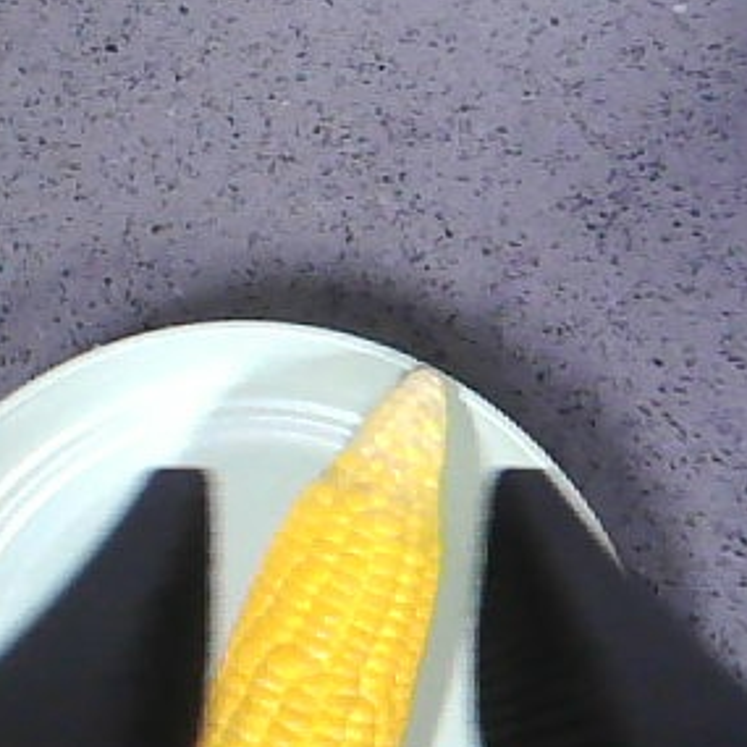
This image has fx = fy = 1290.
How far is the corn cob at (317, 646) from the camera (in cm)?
28.4
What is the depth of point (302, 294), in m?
0.343
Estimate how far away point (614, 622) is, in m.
0.088
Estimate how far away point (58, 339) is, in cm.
34.6
